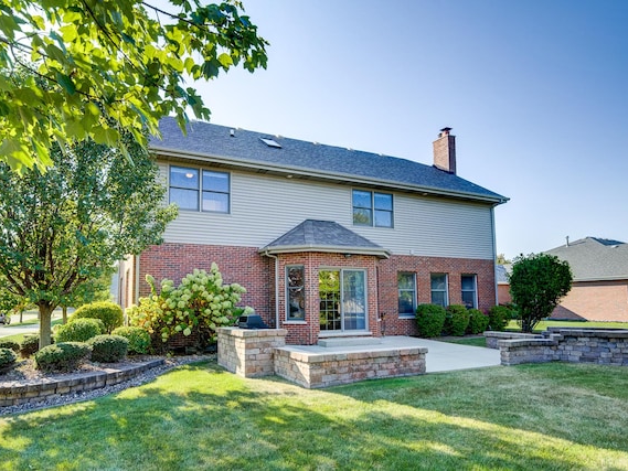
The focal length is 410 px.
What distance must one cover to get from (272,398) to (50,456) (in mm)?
2872

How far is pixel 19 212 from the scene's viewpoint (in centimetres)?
739

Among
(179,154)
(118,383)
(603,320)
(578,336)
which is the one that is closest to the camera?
(118,383)

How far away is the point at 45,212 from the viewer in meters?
7.80

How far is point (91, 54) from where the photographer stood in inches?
116

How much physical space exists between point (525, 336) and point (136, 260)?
10533 mm

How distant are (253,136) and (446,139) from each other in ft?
31.4

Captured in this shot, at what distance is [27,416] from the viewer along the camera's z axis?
547cm

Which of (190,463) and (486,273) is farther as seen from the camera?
(486,273)

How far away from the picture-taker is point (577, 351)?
9.39 metres

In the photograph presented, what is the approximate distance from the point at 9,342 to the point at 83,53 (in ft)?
28.1

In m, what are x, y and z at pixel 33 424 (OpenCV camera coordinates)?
(-3.59, 2.42, 5.11)

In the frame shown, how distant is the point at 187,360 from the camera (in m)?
9.38

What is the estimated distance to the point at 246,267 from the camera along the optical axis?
486 inches

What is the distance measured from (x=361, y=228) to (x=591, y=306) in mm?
19657

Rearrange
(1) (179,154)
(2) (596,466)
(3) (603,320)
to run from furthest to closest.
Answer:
(3) (603,320)
(1) (179,154)
(2) (596,466)

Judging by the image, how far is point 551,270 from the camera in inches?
490

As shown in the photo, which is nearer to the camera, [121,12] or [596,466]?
[121,12]

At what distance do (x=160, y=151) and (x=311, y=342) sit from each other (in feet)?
22.0

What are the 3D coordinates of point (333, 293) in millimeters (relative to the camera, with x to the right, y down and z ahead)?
(580, 1722, 11980)

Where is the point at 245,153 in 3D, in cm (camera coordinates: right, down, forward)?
(-222, -265, 1313)

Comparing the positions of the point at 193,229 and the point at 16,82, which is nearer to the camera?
the point at 16,82

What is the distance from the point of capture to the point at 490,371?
812cm
